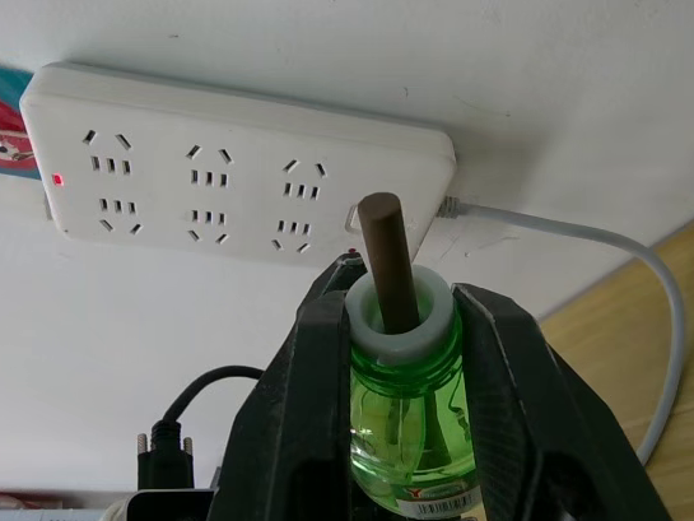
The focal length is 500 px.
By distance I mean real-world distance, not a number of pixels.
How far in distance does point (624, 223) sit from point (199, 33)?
265mm

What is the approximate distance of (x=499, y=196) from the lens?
281 mm

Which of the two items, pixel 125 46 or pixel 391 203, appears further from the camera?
pixel 125 46

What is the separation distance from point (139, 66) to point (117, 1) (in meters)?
0.028

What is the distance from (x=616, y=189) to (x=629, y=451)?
255 millimetres

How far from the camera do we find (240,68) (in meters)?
0.208

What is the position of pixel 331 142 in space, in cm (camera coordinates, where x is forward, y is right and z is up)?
(21.0, -0.7, 5.0)

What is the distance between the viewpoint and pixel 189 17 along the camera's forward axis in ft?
0.616

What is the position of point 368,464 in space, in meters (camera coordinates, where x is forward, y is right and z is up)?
(0.101, 0.004, -0.041)

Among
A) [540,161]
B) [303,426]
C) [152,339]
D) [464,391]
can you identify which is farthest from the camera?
[152,339]

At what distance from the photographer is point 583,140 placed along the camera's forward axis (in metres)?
0.248

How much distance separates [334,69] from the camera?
21.0 centimetres

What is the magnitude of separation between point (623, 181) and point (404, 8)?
0.167 m

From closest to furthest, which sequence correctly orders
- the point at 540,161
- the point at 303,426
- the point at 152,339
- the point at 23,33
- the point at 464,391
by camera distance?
the point at 303,426, the point at 464,391, the point at 23,33, the point at 540,161, the point at 152,339

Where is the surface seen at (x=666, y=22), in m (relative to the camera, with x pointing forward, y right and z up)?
(0.193, 0.129, 0.096)

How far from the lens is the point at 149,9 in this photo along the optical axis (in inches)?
7.26

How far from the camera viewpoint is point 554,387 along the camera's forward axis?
66mm

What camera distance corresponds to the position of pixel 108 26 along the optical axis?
190mm

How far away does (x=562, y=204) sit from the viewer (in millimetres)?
288

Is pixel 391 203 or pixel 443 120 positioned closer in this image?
pixel 391 203

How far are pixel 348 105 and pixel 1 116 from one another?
0.508 feet

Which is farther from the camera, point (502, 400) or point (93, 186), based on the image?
point (93, 186)

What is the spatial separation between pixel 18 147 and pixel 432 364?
235 millimetres
